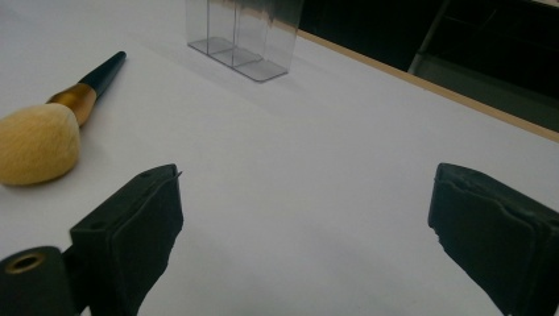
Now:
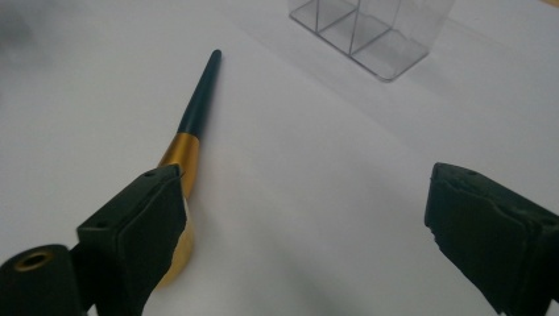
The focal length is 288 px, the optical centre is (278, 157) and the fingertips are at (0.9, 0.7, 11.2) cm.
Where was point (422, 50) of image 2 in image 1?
[283, 70]
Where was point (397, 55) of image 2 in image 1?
[266, 70]
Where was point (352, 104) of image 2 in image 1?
[233, 93]
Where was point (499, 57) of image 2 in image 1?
[333, 80]
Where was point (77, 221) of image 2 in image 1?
out of view
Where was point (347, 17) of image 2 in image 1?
[230, 50]
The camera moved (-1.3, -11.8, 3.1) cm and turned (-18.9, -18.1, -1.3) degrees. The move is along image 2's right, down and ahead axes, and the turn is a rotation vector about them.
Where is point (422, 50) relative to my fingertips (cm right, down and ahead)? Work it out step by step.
Match in image 1: (283, 70)
Lens distortion: small
Without the rotation = (283, 70) rotated by (18.9, 18.1, 1.3) degrees = (393, -60)
Shift in y = -60 - 50 = -110 px
Pixels from centre = -60 - 157 = -217 px
Depth = (focal length × move down - pixels from centre × move ahead) / shift = (288 × (-11.8) - (-217) × 3.1) / (-110) = (-3398.4 - (-672.7)) / (-110) = -2725.7 / (-110) = 24.8 cm
Right of the camera = (x - centre x) × depth / focal length = (422 - 278) × 24.8 / 288 = 12.4 cm
Down from the camera = (y - centre y) × depth / focal length = (50 - 157) × 24.8 / 288 = -9.2 cm
From the fingertips = (right, down, depth) - fingertips = (12.4, -9.2, 24.8) - (0.9, 0.7, 11.2) = (11.5, -9.9, 13.6) cm
Would the fingertips close on that exact spot? no
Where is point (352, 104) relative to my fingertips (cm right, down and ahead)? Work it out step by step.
Match in image 1: (233, 93)
Lens distortion: small
Without the rotation = (233, 93) rotated by (18.9, 18.1, 1.3) degrees = (329, -20)
Shift in y = -20 - 104 = -124 px
Pixels from centre = -20 - 157 = -177 px
Depth = (focal length × move down - pixels from centre × move ahead) / shift = (288 × (-11.8) - (-177) × 3.1) / (-124) = (-3398.4 - (-548.7)) / (-124) = -2849.7 / (-124) = 23.0 cm
Right of the camera = (x - centre x) × depth / focal length = (352 - 278) × 23.0 / 288 = 5.9 cm
Down from the camera = (y - centre y) × depth / focal length = (104 - 157) × 23.0 / 288 = -4.2 cm
From the fingertips = (right, down, depth) - fingertips = (5.9, -4.2, 23.0) - (0.9, 0.7, 11.2) = (5.0, -4.9, 11.8) cm
Would the fingertips close on that exact spot? no
